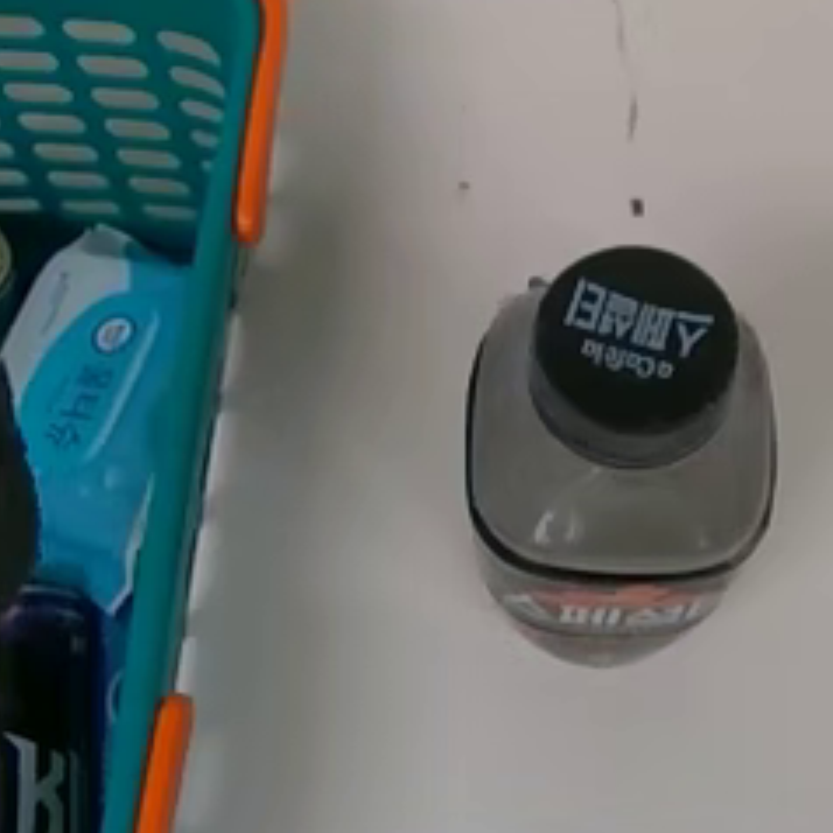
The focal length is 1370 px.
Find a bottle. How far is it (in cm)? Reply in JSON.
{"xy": [621, 390], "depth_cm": 24.6}
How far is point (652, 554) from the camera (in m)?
0.270
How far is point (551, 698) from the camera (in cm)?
38.3
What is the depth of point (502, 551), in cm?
28.0
